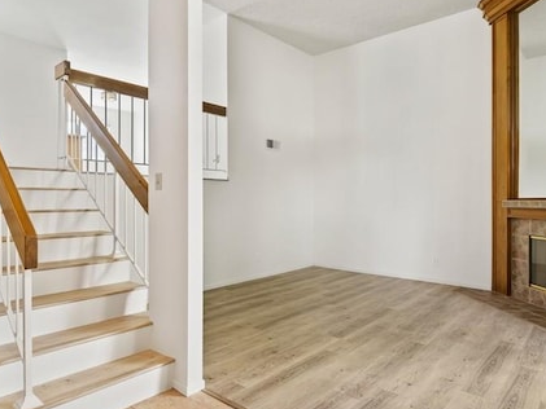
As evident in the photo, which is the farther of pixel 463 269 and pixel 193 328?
pixel 463 269

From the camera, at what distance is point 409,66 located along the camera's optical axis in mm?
4834

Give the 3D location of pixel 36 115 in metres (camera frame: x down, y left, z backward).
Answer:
(-1.20, 3.19, -4.90)

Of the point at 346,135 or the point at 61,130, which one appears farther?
the point at 346,135

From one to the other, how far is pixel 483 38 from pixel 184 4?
12.0 feet

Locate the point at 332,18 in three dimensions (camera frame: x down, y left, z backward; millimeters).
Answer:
(-2216, -697, -4495)

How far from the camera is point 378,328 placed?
10.2 ft

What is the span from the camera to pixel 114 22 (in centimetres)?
419

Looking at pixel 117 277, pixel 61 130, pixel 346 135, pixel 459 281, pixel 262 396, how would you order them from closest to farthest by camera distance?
pixel 262 396 < pixel 117 277 < pixel 61 130 < pixel 459 281 < pixel 346 135

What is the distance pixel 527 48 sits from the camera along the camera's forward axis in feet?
12.9

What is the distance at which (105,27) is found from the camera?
14.1 ft

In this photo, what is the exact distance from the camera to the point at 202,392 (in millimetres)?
2114

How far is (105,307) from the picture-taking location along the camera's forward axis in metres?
2.38

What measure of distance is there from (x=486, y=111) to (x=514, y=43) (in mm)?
709

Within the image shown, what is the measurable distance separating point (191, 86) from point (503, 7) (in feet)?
11.8

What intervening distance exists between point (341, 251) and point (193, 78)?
395cm

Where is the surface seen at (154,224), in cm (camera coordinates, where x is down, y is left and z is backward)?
(12, 73, -230)

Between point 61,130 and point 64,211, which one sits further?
point 61,130

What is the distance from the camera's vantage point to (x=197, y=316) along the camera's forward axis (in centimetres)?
217

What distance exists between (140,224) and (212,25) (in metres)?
2.61

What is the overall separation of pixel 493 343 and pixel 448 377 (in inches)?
29.9

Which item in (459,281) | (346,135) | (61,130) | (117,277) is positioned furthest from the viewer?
(346,135)

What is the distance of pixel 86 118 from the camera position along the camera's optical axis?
293 centimetres
